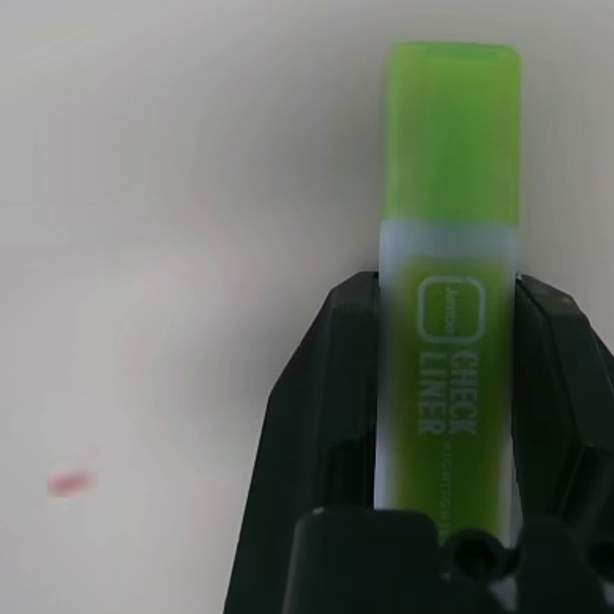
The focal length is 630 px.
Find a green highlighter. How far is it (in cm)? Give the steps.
Location: (449, 231)
Edge pixels: (380, 290), (511, 293)
Size in pixels = sqrt((511 - 380)**2 + (293 - 290)**2) = 131 px
Real size ~ 2.2 cm
Depth = focal length * real size / size in pixels = 630 * 2.2 / 131 = 10.6 cm
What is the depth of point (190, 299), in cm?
12.1
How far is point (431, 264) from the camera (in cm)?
10.4
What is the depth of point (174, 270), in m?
0.121
